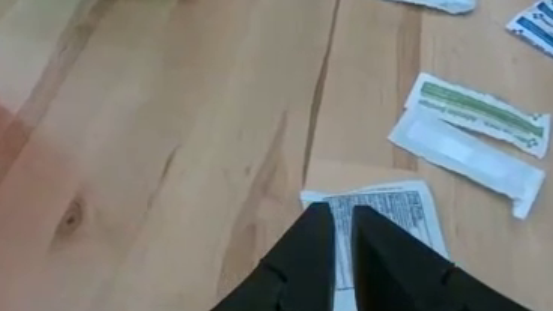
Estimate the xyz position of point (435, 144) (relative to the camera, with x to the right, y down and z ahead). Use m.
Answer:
(0.066, -0.004, 0.199)

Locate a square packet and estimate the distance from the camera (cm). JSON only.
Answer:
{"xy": [418, 209], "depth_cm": 18.2}

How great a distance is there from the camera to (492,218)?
0.585ft

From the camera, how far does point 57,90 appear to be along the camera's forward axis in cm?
22.6

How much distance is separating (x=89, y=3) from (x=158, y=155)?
0.381 ft

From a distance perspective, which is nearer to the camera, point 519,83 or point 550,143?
point 550,143

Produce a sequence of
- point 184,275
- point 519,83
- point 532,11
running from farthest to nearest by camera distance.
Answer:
1. point 532,11
2. point 519,83
3. point 184,275

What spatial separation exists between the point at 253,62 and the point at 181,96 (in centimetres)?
3.9

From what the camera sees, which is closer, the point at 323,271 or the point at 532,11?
the point at 323,271

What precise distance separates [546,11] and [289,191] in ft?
0.570

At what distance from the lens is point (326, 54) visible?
234 mm

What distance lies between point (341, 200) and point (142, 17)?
149 millimetres

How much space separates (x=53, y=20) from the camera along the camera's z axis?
0.257m

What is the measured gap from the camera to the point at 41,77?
0.232 m

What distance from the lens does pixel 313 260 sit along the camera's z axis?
7.7 cm

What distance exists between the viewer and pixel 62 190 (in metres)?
0.194

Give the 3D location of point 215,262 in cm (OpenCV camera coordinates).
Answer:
(-2.1, 3.7, 17.3)

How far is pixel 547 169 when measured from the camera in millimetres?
190
